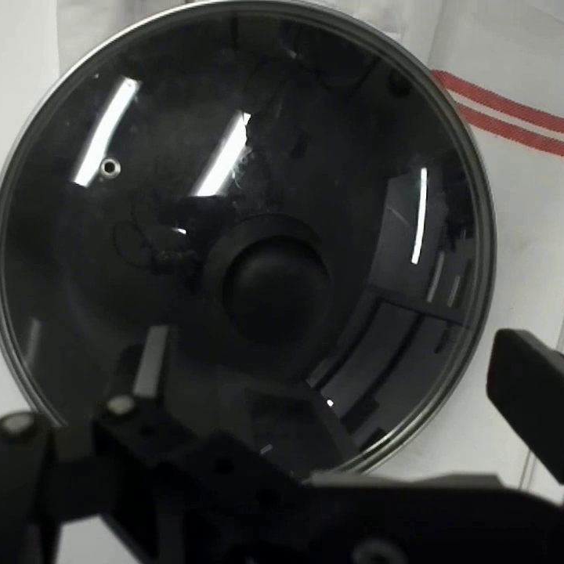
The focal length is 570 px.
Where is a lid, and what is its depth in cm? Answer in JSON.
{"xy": [244, 212], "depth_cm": 26.2}
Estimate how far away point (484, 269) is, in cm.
29.0
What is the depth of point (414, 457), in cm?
44.0
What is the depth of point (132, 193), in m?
0.26
